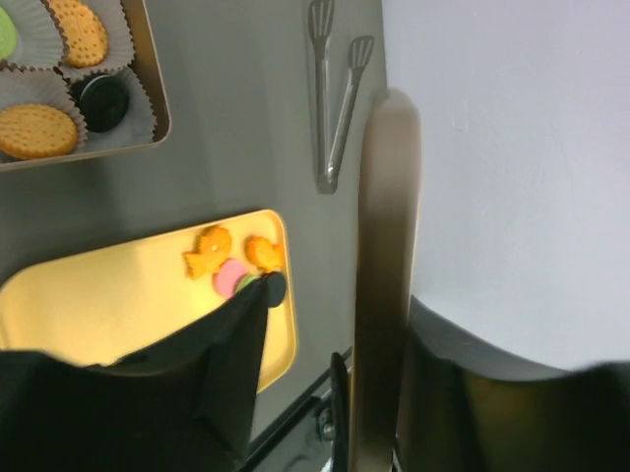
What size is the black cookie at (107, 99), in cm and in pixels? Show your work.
Real size ≈ 4.0 cm
Edges: (81, 111), (127, 90)
Apparent size = √((127 − 81)² + (111 − 90)²) = 51 px
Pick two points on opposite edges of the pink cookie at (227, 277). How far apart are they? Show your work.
Real size ≈ 4.3 cm
Edges: (218, 293), (238, 261)
Apparent size = √((238 − 218)² + (293 − 261)²) = 38 px
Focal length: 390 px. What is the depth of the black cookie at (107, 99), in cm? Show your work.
Distance from the camera = focal length × real size / apparent size = 390 × 4.0 / 51 = 30.6 cm
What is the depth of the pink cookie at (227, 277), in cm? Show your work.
Distance from the camera = focal length × real size / apparent size = 390 × 4.3 / 38 = 44.1 cm
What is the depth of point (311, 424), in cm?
59.0
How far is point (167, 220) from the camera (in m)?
0.374
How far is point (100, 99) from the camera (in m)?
0.288
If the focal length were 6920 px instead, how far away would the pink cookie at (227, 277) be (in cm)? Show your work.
Distance from the camera = focal length × real size / apparent size = 6920 × 4.3 / 38 = 783.1 cm
